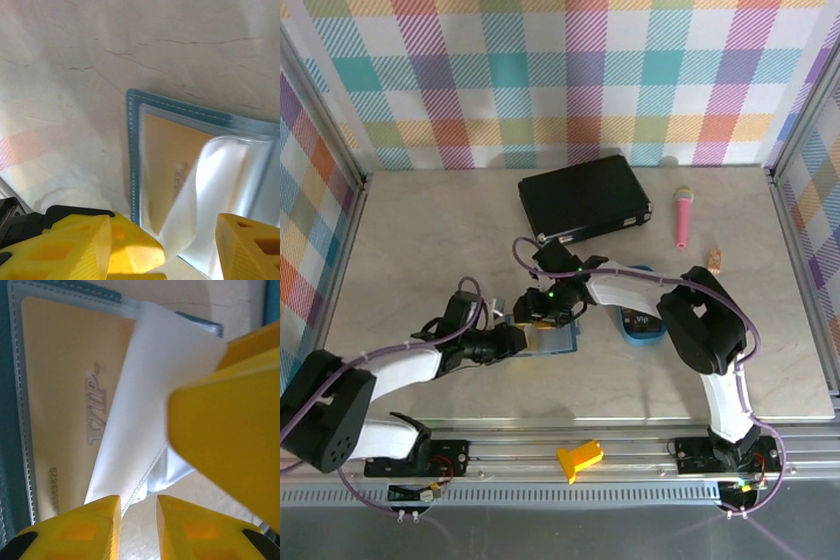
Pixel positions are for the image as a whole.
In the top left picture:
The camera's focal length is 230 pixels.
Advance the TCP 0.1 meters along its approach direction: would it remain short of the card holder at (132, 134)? no
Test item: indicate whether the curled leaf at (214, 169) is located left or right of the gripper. Right, judging by the image.
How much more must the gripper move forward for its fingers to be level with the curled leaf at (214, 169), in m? 0.020 meters in the pointing direction.
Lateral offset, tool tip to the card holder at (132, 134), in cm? 1.9 centimeters left or so.
